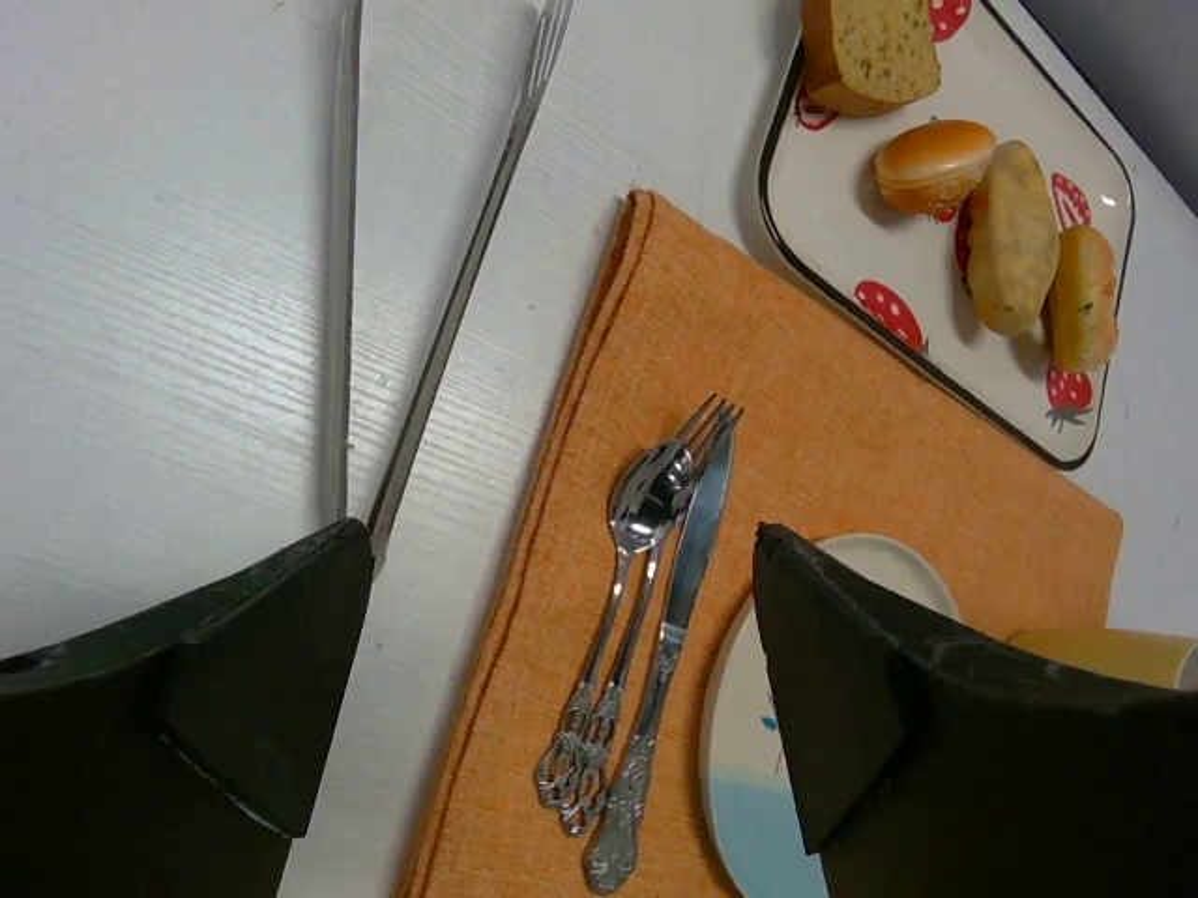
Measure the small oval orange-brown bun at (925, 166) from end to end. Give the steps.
Actual size ≈ 6.2 cm
Edges: (875, 166), (987, 166)
Apparent size = 987 - 875 = 112 px
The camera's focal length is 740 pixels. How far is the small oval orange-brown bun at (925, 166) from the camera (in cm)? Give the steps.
Distance from the camera = focal length × actual size / apparent size = 740 × 6.2 / 112 = 41.0 cm
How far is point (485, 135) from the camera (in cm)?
31.6
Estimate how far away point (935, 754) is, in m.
0.071
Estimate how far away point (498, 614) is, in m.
0.293
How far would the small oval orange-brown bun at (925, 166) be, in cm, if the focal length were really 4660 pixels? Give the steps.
Distance from the camera = focal length × actual size / apparent size = 4660 × 6.2 / 112 = 258.0 cm
